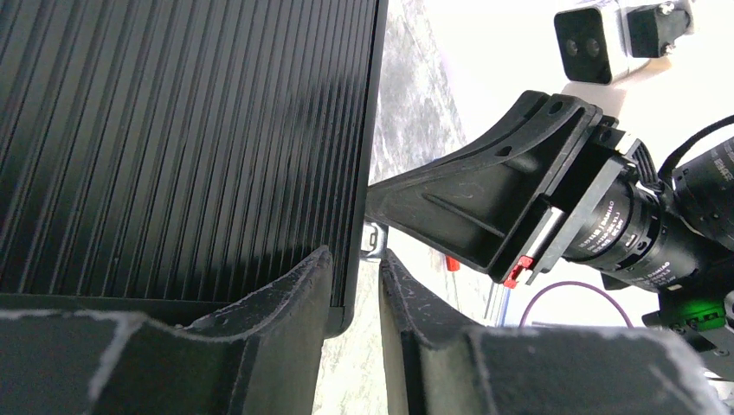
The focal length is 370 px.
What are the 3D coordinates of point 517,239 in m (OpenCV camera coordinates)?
(0.079, 0.015, 0.194)

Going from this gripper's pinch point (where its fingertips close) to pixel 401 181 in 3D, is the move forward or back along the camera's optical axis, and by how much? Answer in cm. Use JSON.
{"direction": "forward", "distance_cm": 4.9}

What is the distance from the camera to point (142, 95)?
0.10 metres

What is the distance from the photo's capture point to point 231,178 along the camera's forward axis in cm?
11.8

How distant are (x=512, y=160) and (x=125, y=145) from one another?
0.538 ft

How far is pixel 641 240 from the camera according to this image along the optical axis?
0.21 metres

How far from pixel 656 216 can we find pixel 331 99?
0.19 meters

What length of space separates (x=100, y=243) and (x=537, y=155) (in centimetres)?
18.2

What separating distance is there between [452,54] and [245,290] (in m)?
0.43

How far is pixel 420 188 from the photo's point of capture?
0.20 m

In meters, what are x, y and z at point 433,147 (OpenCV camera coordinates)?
(0.072, -0.067, 0.401)

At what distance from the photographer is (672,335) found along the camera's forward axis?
34 mm

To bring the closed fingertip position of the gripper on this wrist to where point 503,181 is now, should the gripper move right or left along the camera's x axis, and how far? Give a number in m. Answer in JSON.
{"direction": "right", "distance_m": 0.078}

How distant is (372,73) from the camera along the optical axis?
186 mm

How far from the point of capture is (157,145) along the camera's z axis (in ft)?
0.33

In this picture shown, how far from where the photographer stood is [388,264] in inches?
4.77

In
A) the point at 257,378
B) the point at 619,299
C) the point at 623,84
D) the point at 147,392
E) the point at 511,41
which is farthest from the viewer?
the point at 619,299

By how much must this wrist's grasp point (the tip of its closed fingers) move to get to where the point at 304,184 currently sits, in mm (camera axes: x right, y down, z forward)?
(-18, -27, -5)

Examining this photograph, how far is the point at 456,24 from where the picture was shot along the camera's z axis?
0.45 m

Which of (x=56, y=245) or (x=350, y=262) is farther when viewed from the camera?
(x=350, y=262)

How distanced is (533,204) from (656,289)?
12.2 cm

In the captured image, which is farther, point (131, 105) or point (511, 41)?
point (511, 41)

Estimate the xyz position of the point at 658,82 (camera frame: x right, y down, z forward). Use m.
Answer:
(0.147, -0.064, 0.186)

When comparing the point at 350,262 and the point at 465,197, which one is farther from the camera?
the point at 465,197

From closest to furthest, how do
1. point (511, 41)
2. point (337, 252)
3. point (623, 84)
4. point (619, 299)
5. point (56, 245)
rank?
1. point (56, 245)
2. point (337, 252)
3. point (623, 84)
4. point (511, 41)
5. point (619, 299)

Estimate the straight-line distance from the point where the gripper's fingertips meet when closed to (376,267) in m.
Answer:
0.15
